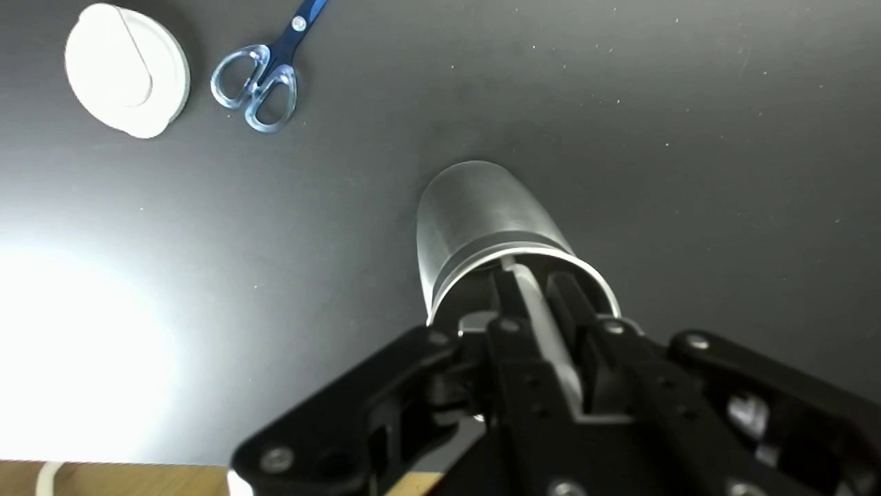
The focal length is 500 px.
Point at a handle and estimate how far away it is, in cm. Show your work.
Location: (255, 52)
Opposite edges: (223, 105), (253, 44)
Apparent span = √((253 − 223)² + (105 − 44)²) = 68 px
True span ≈ 5.2 cm
Distance from the camera = focal length × true span / apparent span = 500 × 5.2 / 68 = 38.2 cm
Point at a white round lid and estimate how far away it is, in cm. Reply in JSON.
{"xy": [126, 67], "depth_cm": 37.7}
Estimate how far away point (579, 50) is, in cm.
39.7
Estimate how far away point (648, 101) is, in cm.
41.0
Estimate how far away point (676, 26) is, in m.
0.394
